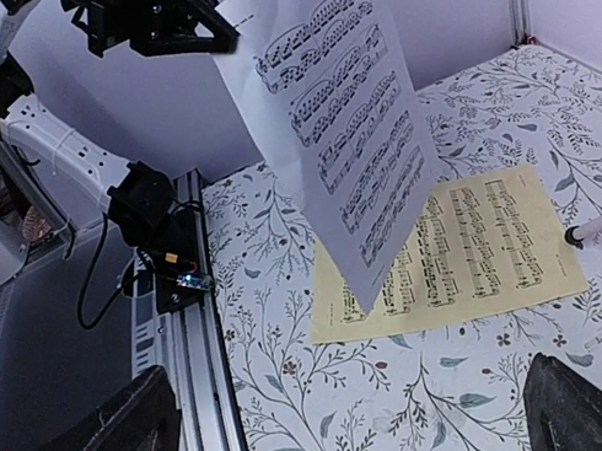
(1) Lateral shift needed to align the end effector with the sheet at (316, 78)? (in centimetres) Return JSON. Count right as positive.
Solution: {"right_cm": -2}
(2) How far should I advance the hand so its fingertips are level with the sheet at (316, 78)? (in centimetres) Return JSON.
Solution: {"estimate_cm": 24}
